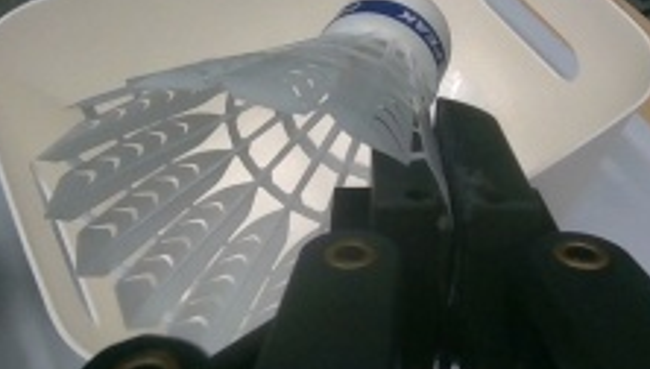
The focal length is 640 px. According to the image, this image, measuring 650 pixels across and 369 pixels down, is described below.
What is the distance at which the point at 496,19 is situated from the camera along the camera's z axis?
35.2 cm

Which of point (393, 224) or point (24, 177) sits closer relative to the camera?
point (393, 224)

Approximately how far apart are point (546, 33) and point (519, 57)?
0.79 inches

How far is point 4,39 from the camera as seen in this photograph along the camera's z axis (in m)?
0.275

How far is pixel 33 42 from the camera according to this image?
287 mm

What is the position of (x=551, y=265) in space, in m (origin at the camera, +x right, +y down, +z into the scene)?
(0.026, 0.009, 0.072)

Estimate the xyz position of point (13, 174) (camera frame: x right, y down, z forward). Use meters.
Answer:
(-0.115, -0.004, 0.244)

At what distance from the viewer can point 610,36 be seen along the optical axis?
0.924 ft

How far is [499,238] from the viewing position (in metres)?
0.080

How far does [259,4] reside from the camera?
34.9 centimetres

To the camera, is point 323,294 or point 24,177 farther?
point 24,177

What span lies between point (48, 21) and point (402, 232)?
0.836 feet

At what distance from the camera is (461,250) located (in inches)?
3.21

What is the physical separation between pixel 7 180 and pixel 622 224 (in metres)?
0.330

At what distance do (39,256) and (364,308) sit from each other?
7.26 inches

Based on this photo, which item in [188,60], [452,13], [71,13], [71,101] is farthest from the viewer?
[452,13]

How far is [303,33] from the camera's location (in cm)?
38.4

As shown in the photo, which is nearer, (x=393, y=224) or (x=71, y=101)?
(x=393, y=224)

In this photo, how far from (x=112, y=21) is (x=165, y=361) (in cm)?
27.7

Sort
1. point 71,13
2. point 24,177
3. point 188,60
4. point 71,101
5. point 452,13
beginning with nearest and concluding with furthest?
point 24,177 → point 71,13 → point 71,101 → point 188,60 → point 452,13

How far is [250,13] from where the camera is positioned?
0.350 meters

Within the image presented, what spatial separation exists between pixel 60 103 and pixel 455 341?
0.943ft

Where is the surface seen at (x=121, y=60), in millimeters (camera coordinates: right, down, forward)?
(-104, -64, 329)
